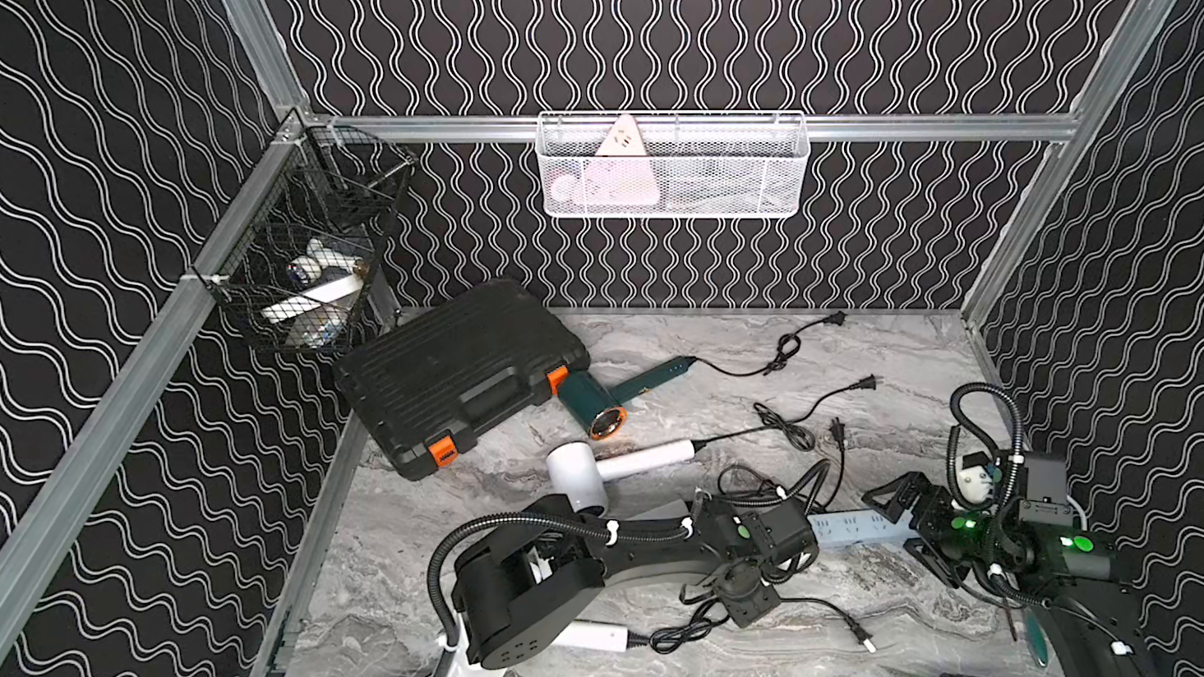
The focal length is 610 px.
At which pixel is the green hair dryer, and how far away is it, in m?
(601, 408), 0.993 m
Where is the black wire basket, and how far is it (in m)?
(293, 267), 0.854 m
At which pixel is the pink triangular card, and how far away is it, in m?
(620, 172), 0.874 m
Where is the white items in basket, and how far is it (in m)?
(327, 283), 0.775 m
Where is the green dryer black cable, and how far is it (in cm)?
(789, 344), 117.4 cm
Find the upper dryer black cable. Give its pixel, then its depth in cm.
(794, 430), 103.7 cm
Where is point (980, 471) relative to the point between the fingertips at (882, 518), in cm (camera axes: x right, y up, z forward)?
9.2, 7.2, -6.5
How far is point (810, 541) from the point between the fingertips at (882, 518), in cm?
14.2
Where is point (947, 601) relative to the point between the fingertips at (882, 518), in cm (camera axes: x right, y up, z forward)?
12.2, -13.5, 7.6
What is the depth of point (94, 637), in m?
0.605
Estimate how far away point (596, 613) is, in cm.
86.2
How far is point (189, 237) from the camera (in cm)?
73.0
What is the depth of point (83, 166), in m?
0.585
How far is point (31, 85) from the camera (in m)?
0.531
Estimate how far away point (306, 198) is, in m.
0.997
